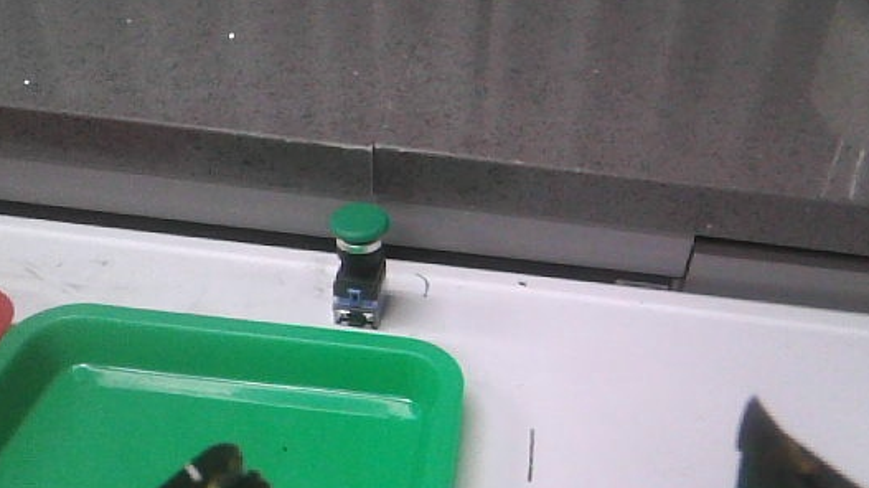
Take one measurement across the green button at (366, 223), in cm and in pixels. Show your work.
True span ≈ 3.5 cm
Edges: (330, 223), (388, 223)
Span in the image = 388 - 330 = 58 px
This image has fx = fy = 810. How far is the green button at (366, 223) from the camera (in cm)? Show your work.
Distance from the camera = focal length · true span / span in the image = 810 · 3.5 / 58 = 48.9 cm
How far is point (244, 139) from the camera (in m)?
0.54
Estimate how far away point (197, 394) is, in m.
0.47
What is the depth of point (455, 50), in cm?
67.7
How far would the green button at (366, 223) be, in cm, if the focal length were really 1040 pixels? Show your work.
Distance from the camera = focal length · true span / span in the image = 1040 · 3.5 / 58 = 62.8 cm
